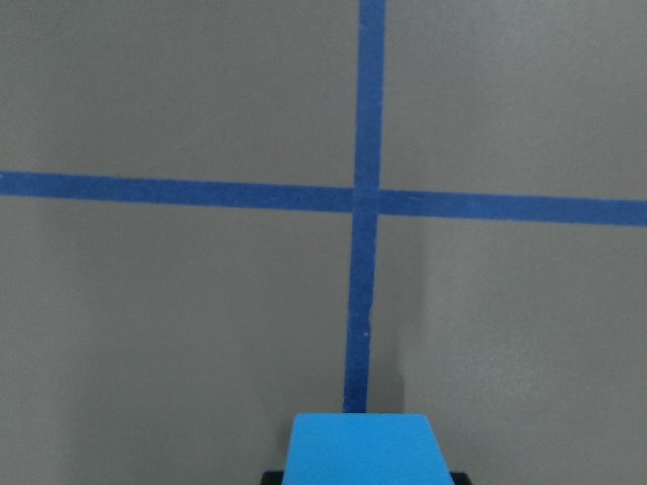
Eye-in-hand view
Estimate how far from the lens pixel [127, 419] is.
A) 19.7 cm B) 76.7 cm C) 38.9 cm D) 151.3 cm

A)

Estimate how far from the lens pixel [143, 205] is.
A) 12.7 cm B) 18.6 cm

B)

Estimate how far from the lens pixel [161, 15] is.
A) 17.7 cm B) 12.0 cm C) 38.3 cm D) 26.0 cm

A)

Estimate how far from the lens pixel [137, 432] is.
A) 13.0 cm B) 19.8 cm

B)

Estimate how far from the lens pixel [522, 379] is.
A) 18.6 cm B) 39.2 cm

A)

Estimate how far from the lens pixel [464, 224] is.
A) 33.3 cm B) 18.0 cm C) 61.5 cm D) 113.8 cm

B)

